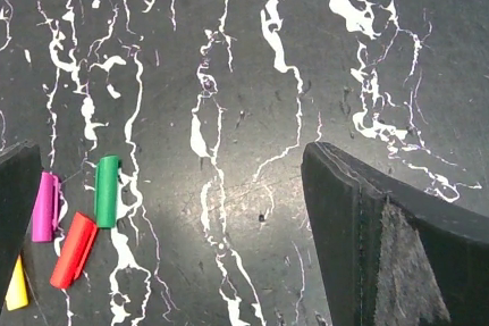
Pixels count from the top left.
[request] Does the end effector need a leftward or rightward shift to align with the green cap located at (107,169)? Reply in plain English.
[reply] The green cap located at (107,169)? left.
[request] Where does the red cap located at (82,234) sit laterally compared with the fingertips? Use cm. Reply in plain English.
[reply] Looks like 5.6 cm left.
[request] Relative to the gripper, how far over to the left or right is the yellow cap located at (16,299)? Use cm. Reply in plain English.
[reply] 9.4 cm left to line up with the yellow cap located at (16,299).
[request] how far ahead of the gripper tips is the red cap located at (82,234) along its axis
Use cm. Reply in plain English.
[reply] The red cap located at (82,234): 2.2 cm.
